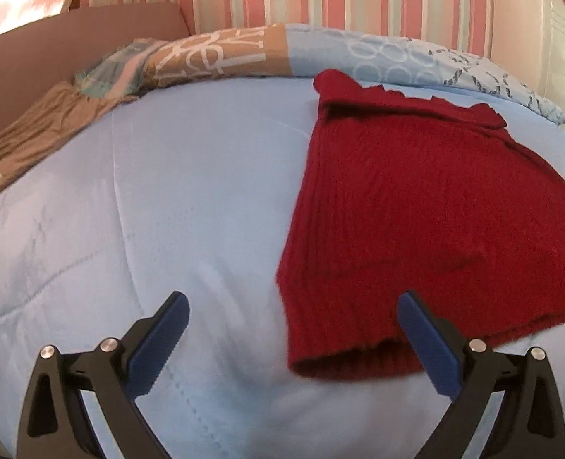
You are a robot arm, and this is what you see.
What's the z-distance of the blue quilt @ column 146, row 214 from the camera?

8.1 inches

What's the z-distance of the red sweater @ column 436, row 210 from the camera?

7.0 inches

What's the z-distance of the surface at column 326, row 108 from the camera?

13.5 inches

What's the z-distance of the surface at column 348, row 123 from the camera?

12.6 inches

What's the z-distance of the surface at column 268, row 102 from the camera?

18.4 inches

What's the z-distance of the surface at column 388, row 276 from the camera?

5.2 inches

